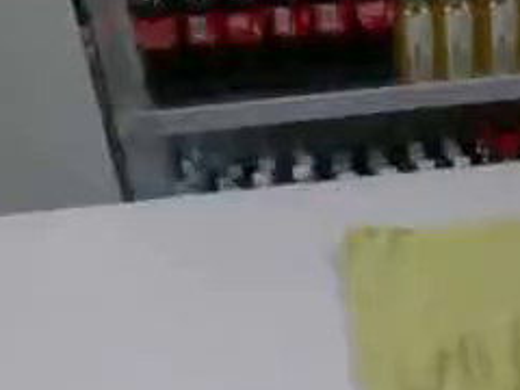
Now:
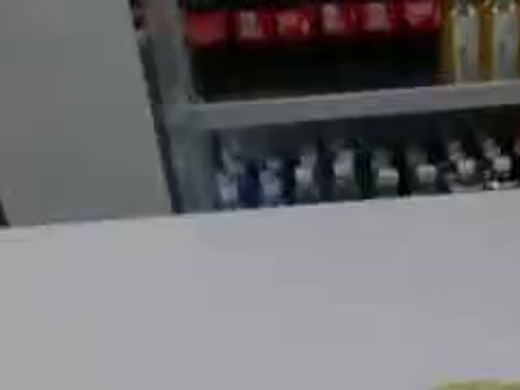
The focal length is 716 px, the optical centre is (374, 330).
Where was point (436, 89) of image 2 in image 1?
[393, 90]
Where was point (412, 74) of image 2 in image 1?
[368, 75]
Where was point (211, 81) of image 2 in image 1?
[164, 87]
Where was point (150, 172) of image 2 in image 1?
[115, 186]
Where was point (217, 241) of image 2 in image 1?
[137, 228]
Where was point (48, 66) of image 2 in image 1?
[8, 82]
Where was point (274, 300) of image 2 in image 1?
[186, 280]
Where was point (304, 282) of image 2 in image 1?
[220, 263]
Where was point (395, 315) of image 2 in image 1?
[309, 290]
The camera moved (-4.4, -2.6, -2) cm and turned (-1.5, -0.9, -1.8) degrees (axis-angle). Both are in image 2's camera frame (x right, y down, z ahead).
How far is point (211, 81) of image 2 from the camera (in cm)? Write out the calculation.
Match in image 1: (164, 87)
Lens distortion: small
With the camera's turn undone = (164, 87) rotated by (1.5, 0.9, 1.8) degrees = (182, 61)
Parallax in x = 182 - 211 = -29 px
Pixels from centre = 182 - 374 = -192 px
Depth = (focal length * move right - pixels from centre * move ahead) / parallax = (716 * (-4.4) - (-192) * (-2)) / (-29) = (-3150.4 - 384) / (-29) = -3534.4 / (-29) = 121.9 cm
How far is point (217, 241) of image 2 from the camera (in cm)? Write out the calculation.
Match in image 1: (137, 228)
Lens distortion: small
With the camera's turn undone = (137, 228) rotated by (1.5, 0.9, 1.8) degrees = (152, 202)
Parallax in x = 152 - 217 = -65 px
Pixels from centre = 152 - 374 = -222 px
Depth = (focal length * move right - pixels from centre * move ahead) / parallax = (716 * (-4.4) - (-222) * (-2)) / (-65) = (-3150.4 - 444) / (-65) = -3594.4 / (-65) = 55.3 cm
